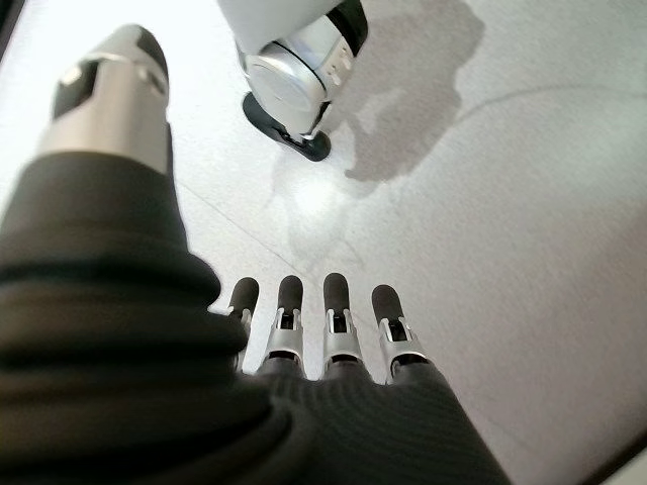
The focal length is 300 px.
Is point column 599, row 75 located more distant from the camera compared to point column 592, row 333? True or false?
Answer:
False.
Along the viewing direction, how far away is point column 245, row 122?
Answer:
Approx. 624mm.
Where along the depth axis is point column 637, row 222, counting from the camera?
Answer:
Approx. 626mm.
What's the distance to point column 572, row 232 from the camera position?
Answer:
Approx. 638mm.
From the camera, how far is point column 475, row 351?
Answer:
Approx. 727mm.
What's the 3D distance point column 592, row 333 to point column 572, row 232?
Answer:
Approx. 268mm.
